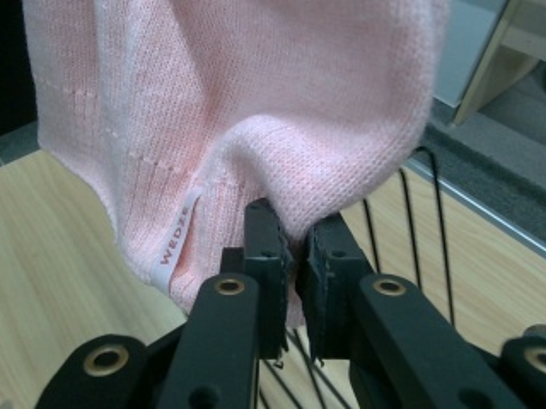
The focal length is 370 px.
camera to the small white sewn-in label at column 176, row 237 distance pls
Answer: roughly 139 mm
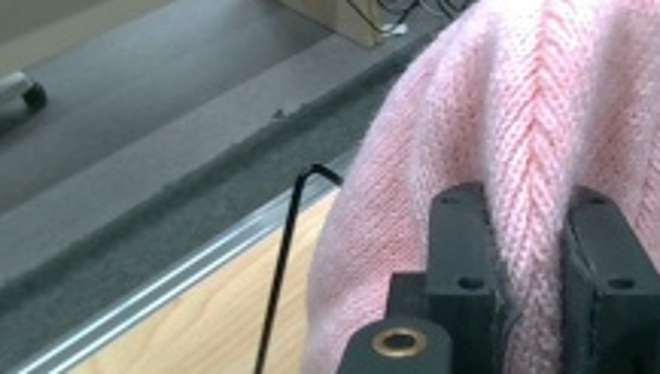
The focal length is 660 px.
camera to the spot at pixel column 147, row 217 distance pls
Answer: roughly 1402 mm
